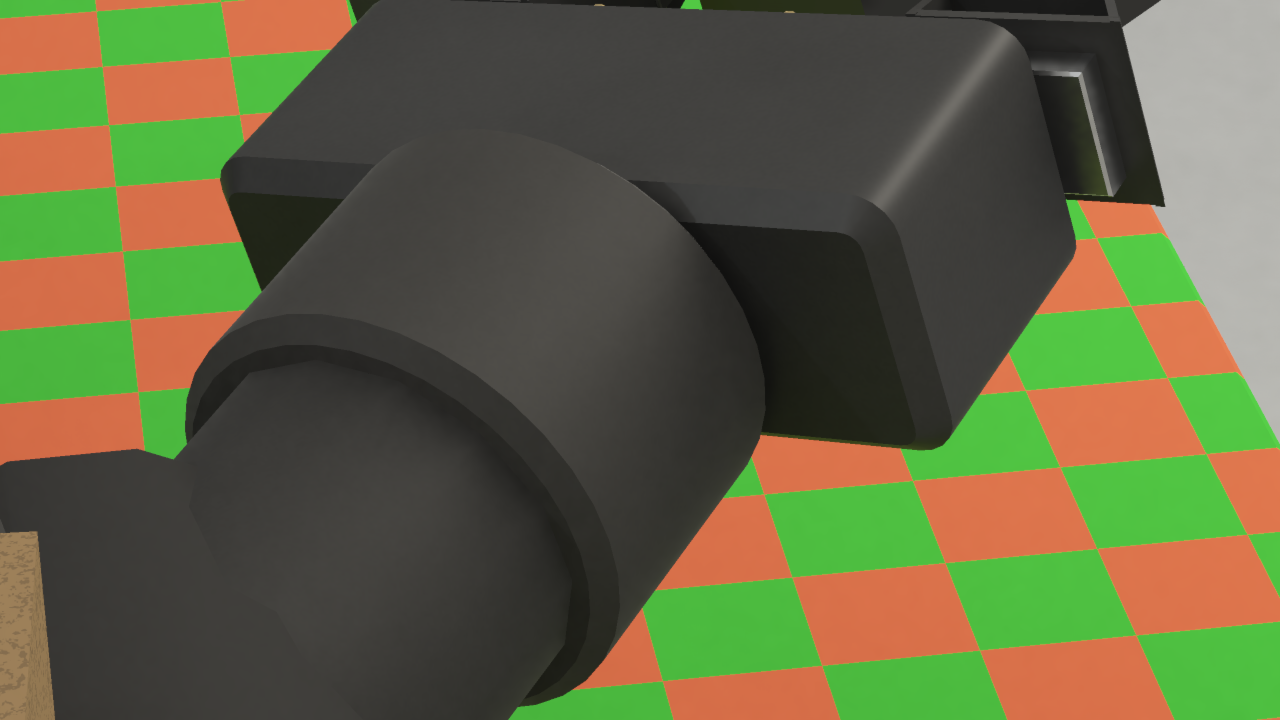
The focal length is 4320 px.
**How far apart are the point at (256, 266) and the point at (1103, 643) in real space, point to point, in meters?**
0.241

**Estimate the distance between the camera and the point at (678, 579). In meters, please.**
0.856

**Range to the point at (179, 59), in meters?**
1.054

